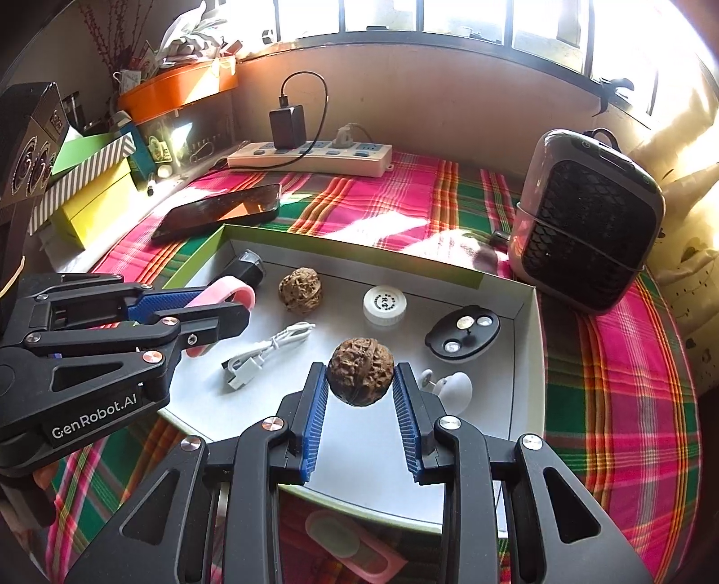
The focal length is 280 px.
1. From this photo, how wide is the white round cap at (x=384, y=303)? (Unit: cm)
2.7
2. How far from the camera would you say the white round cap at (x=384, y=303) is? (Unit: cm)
16.6
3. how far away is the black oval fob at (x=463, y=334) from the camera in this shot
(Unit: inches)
5.9
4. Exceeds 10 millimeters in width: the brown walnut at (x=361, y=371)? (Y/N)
Y
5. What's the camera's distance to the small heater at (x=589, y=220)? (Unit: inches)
5.2
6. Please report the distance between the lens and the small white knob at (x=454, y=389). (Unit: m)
0.125
